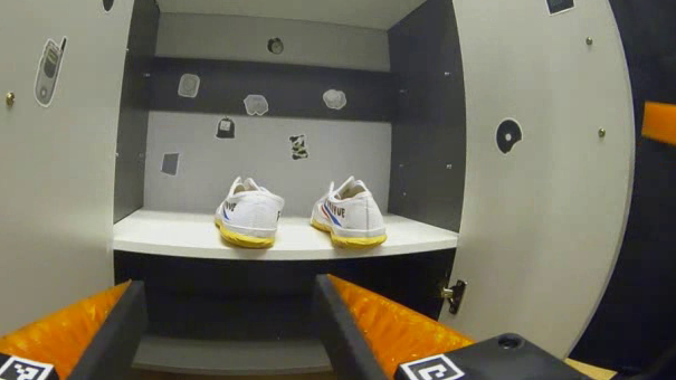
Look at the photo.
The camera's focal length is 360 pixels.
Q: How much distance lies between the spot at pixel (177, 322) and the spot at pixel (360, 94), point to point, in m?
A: 0.570
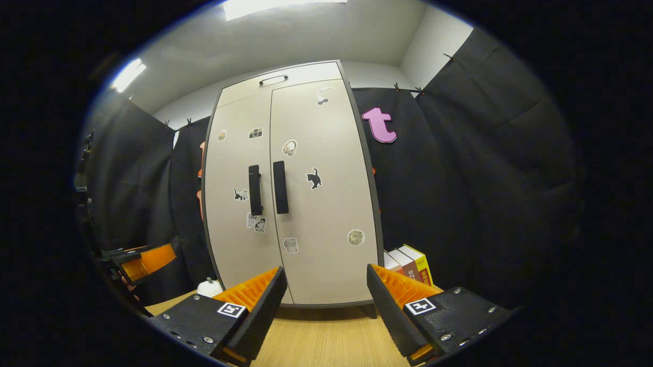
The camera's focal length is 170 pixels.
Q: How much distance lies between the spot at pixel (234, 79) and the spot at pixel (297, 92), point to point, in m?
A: 2.142
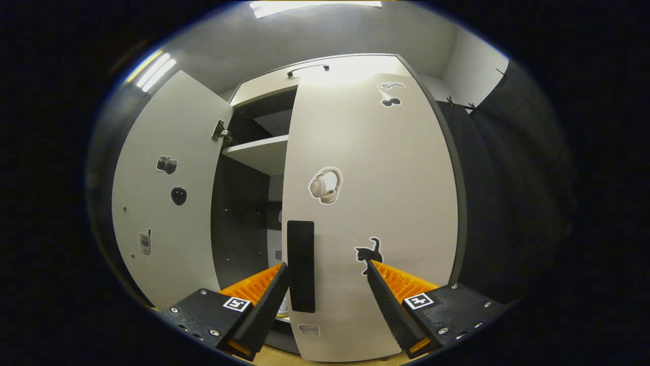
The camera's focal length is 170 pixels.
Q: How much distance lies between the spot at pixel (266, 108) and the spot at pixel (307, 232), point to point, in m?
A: 0.431
